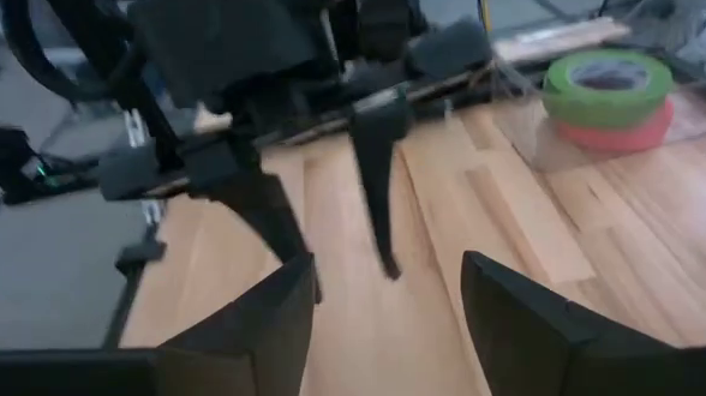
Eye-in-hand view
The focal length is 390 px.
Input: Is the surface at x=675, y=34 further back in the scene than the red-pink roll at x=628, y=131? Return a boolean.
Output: true
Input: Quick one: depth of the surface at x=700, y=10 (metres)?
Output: 1.797 metres
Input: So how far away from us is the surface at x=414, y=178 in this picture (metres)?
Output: 0.489 metres
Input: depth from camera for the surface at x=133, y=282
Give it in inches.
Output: 17.9 inches
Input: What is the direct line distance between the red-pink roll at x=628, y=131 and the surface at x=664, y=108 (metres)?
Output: 0.055 metres
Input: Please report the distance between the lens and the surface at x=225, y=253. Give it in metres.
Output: 0.458 metres
